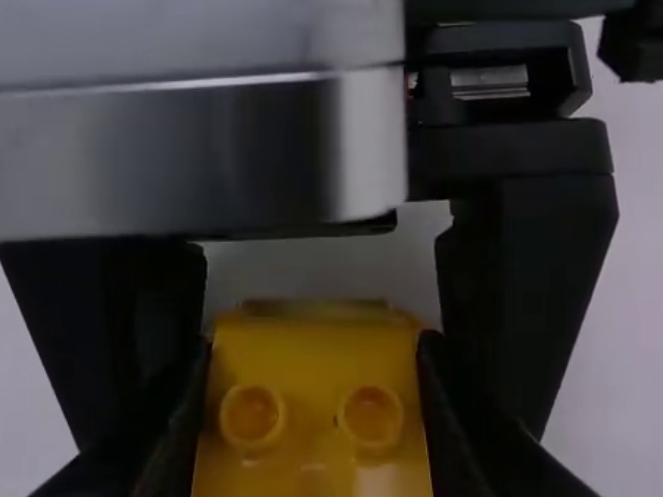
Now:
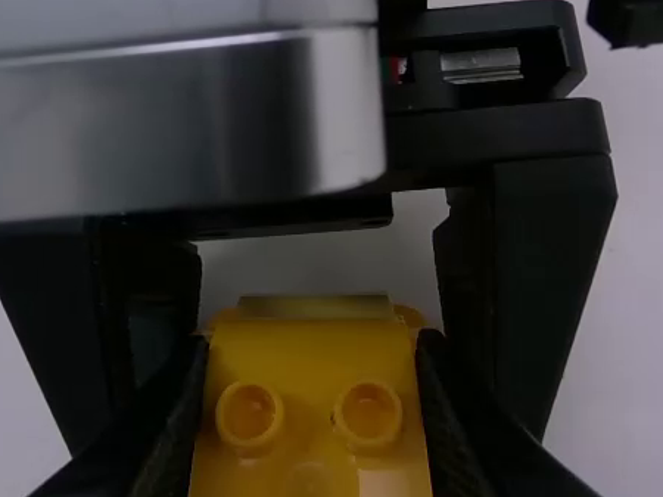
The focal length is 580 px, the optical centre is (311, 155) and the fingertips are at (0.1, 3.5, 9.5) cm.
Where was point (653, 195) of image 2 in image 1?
[651, 204]
